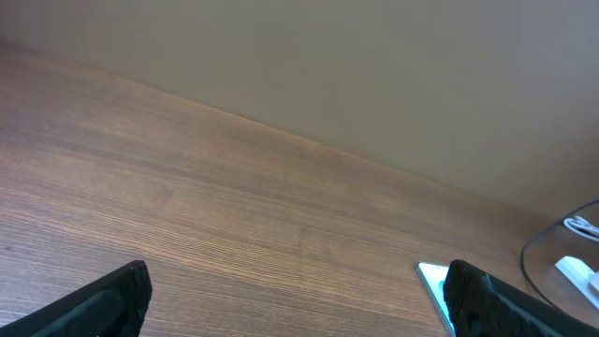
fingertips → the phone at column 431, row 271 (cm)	36.5
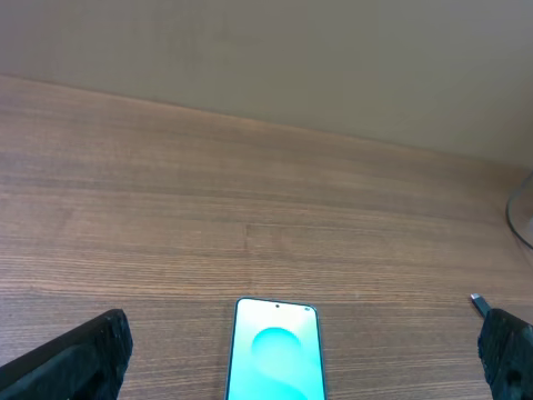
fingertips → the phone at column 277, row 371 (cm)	18.2
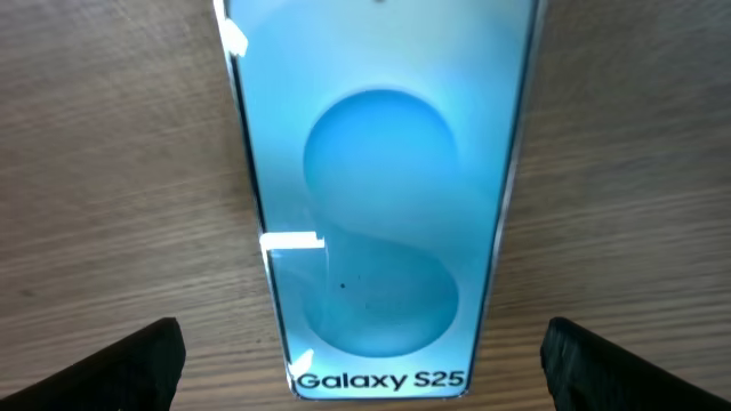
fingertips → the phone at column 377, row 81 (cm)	6.3
